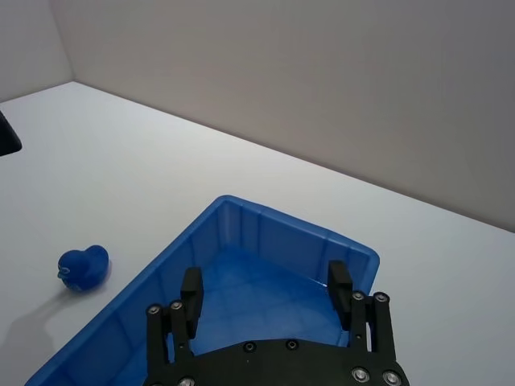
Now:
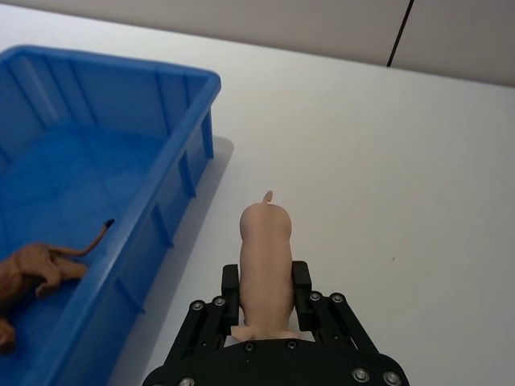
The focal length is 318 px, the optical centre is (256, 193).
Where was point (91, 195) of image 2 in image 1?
[255, 326]
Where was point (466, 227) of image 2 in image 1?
out of view
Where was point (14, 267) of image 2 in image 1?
out of view
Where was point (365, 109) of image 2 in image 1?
[496, 283]
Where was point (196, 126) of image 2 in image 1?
hidden
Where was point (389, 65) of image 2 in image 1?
out of view
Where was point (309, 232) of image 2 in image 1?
out of view
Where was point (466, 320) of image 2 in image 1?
out of view
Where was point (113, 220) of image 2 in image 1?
hidden
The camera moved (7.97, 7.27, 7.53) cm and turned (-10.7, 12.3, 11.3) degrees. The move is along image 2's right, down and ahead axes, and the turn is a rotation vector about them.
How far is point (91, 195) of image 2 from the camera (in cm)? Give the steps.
Match in image 1: (255, 326)
Lens distortion: small
Without the rotation = (255, 326) rotated by (10.7, -12.3, -11.3) degrees = (208, 267)
Disparity in x = 208 − 91 = 117 px
Pixels from centre = 208 − 256 = -48 px
Depth = (focal length × move right − pixels from centre × move ahead) / disparity = (318 × 7.97 − (-48) × 7.53) / 117 = (2534.46 − (-361.44)) / 117 = 2895.9 / 117 = 24.8 cm
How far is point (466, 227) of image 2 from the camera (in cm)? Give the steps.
Match in image 1: out of view, so can't triangulate
Depth by eye ≈ 24.1 cm
